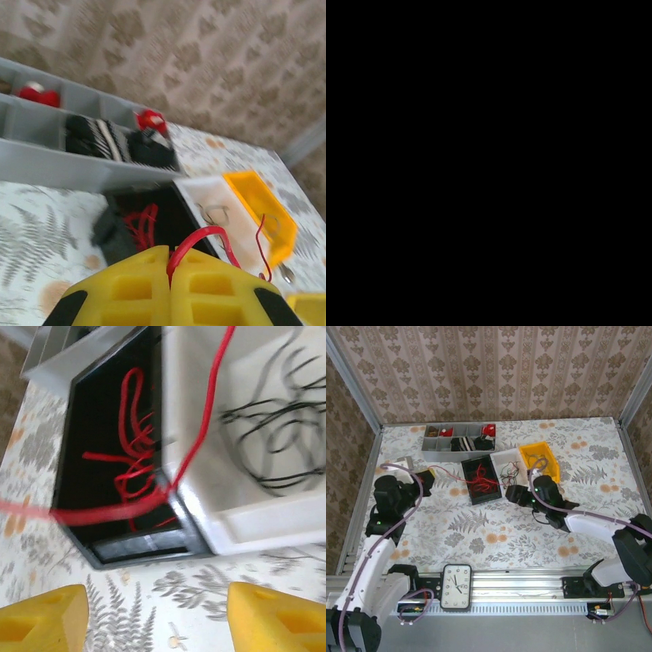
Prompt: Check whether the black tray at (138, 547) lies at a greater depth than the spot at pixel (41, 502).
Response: No

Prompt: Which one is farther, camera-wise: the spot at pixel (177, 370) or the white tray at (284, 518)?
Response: The spot at pixel (177, 370)

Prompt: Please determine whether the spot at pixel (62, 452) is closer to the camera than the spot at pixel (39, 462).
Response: Yes

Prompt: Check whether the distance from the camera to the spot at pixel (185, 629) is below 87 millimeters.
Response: No

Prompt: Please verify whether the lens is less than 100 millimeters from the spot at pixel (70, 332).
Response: No

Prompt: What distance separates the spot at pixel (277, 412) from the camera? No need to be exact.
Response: 207 millimeters

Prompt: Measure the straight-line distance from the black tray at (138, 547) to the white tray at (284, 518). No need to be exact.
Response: 105 millimeters

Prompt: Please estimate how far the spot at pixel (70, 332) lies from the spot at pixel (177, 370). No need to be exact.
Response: 221 millimeters

